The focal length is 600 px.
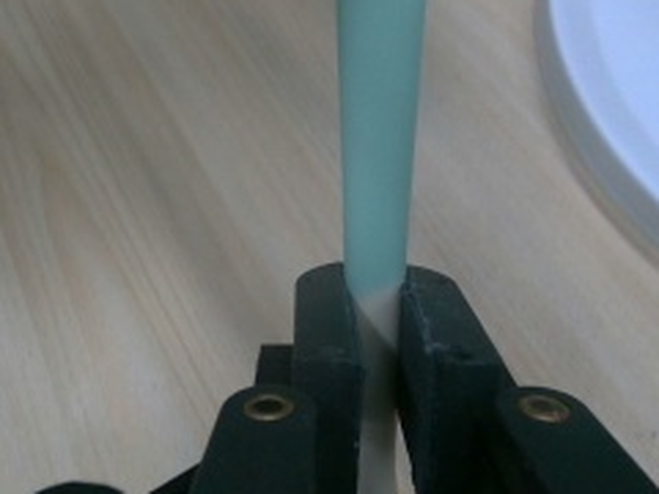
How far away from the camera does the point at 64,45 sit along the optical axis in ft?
0.627

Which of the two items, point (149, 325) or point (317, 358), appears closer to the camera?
point (317, 358)

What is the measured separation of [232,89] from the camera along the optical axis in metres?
0.181

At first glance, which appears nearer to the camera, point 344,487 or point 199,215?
point 344,487

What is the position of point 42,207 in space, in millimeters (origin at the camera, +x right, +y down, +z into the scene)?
(-81, -11, 167)

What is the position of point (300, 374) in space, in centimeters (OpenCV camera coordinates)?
(-0.3, 1.5, 7.1)

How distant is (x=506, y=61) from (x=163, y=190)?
0.108 meters

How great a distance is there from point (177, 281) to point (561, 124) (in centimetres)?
11.5

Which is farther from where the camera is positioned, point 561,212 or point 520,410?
point 561,212

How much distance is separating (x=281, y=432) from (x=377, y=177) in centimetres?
3.4

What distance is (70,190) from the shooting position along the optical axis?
169mm

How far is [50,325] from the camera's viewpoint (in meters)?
0.152

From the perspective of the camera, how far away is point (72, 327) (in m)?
0.152

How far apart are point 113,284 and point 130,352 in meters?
0.020

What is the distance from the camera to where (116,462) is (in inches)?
5.41

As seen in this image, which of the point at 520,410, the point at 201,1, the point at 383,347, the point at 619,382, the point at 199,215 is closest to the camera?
the point at 520,410

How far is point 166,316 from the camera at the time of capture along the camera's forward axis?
0.152 meters

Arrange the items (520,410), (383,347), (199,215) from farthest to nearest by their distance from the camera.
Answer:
1. (199,215)
2. (383,347)
3. (520,410)

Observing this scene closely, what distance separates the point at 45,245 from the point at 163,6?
0.088 metres

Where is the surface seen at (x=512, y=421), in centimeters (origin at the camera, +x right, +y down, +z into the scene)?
(2.0, 1.9, 6.5)

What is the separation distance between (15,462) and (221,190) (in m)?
0.086

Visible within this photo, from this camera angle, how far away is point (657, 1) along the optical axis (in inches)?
6.96

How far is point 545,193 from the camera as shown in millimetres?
163
